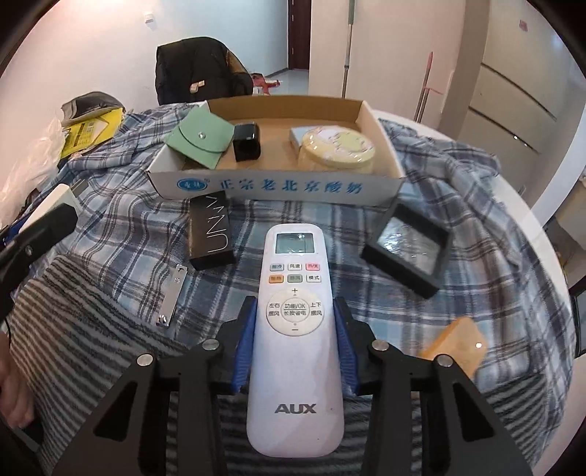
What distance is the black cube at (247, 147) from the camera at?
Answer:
That's 22.7 cm.
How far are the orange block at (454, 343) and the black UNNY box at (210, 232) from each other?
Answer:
Close to 19.4 cm.
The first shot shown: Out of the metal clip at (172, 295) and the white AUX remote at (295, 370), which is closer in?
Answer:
The white AUX remote, by the look of it.
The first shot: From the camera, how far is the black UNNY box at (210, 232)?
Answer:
About 16.4 cm.
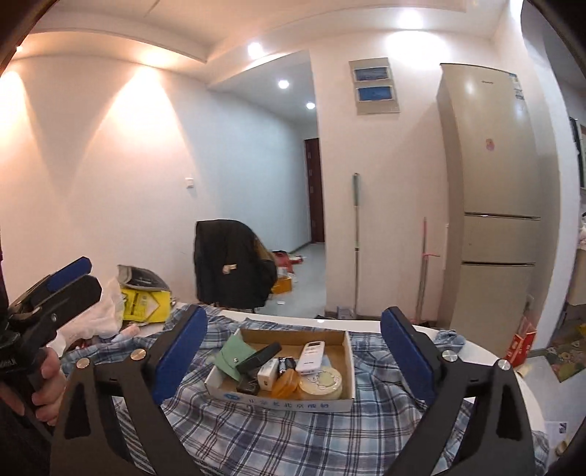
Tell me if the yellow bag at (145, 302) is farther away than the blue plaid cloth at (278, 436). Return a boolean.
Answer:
True
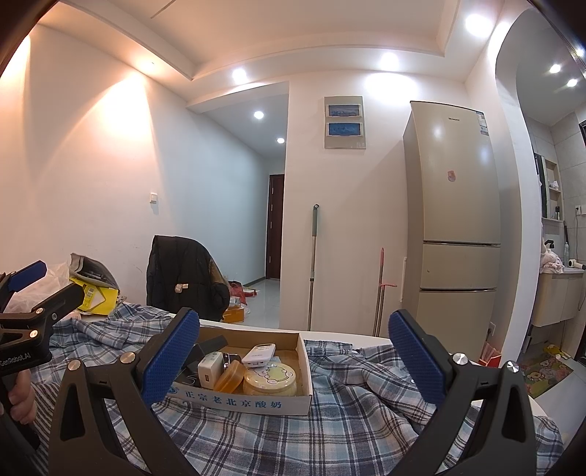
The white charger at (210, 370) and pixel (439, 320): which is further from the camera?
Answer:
pixel (439, 320)
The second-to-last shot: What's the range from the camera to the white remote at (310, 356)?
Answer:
It's 35.5 cm away.
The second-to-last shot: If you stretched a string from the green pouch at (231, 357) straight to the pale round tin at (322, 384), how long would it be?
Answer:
18.1 cm or so.
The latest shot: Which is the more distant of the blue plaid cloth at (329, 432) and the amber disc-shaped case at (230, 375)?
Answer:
That would be the amber disc-shaped case.
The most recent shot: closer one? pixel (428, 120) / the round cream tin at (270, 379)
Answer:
It's the round cream tin at (270, 379).
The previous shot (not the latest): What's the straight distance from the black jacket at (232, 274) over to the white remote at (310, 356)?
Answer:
About 127.9 cm, straight-line.
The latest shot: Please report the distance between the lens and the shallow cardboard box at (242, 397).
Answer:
22.1 cm, roughly.
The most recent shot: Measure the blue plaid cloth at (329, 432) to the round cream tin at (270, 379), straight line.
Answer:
My estimate is 10.3 cm.
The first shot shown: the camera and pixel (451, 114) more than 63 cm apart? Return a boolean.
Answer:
True
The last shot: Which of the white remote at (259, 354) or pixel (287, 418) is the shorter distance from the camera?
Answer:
Pixel (287, 418) is closer to the camera.
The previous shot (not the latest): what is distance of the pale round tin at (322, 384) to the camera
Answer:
It's roughly 29.0 cm from the lens.
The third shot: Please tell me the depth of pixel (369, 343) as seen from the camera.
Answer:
Its depth is about 44.8 cm.
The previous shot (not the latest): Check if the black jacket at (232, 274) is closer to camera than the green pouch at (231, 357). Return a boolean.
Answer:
False
